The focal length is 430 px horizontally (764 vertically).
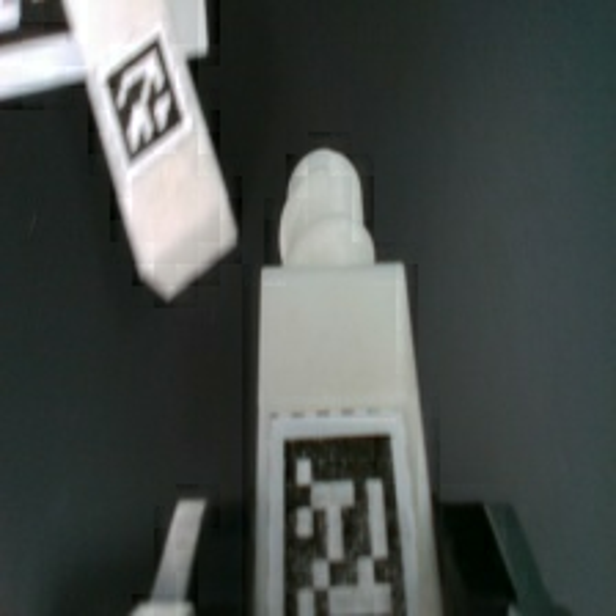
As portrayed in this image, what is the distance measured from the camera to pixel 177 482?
0.558 ft

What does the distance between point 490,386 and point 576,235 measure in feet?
0.175

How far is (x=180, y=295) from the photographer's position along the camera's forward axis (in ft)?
0.573

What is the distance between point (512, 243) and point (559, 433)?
4.8 cm

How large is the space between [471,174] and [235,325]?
0.106 meters

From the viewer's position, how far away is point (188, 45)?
0.594 feet

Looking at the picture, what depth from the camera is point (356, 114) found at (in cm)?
18.4

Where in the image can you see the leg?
(336, 386)

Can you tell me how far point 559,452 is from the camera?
0.591 ft

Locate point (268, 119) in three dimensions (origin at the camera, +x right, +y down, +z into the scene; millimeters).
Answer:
(-18, -43, 181)

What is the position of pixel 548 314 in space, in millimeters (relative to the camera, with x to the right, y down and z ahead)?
(99, 3, 184)

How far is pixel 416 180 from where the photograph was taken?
184 millimetres

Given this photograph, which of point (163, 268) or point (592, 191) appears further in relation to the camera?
point (592, 191)

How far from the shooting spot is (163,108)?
15.1 centimetres

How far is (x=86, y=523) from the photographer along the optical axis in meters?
0.167

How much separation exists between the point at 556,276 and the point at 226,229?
13.8 cm
